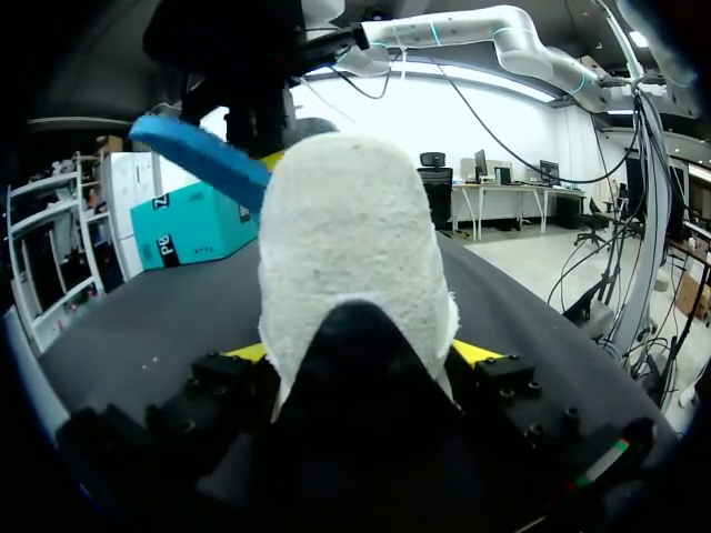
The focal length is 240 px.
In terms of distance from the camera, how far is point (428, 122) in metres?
2.81

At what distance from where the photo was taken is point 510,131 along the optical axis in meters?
2.78

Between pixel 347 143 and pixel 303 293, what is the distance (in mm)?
47

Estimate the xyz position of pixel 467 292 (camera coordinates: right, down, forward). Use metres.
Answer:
(0.100, 0.029, 0.203)

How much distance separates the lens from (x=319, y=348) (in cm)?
6.2

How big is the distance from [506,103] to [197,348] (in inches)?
172.51

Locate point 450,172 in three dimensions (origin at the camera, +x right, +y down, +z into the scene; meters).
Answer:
(0.936, -0.925, 2.193)

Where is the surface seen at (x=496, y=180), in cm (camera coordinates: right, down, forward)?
(185.6, -111.0, 269.0)

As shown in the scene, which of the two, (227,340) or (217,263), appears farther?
(217,263)

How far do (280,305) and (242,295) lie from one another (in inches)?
8.24

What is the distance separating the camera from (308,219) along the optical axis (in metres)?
0.07

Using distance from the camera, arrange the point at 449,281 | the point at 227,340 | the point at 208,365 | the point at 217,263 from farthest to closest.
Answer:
the point at 217,263
the point at 449,281
the point at 227,340
the point at 208,365

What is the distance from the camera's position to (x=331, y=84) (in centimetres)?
258.5

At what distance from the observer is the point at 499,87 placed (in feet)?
7.88

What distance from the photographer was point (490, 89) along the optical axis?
8.278ft

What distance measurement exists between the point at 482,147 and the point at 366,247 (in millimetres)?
3829

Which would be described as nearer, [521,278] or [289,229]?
[289,229]

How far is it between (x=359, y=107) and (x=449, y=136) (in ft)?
4.42

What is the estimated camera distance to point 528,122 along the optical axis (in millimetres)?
2688

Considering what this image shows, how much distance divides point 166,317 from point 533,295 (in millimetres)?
396

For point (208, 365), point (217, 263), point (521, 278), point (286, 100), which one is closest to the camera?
point (208, 365)

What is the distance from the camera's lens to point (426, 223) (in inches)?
2.84
